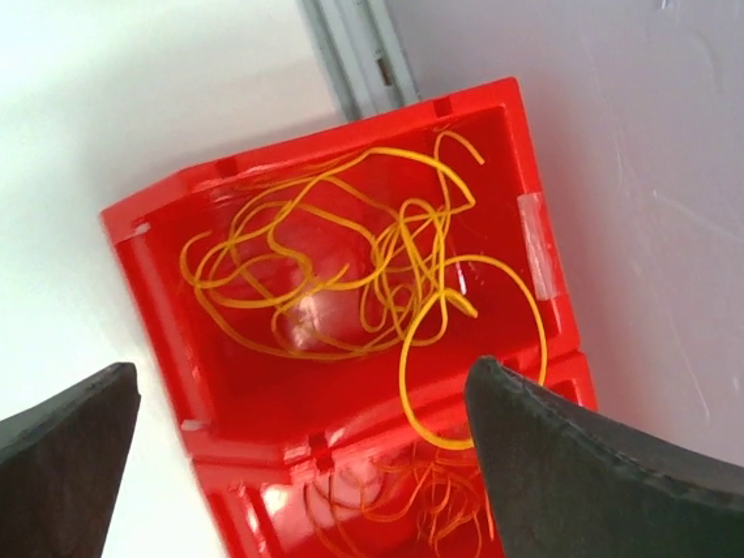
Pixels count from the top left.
What's the camera's distance to the red tray at (279, 417) (mm)?
247

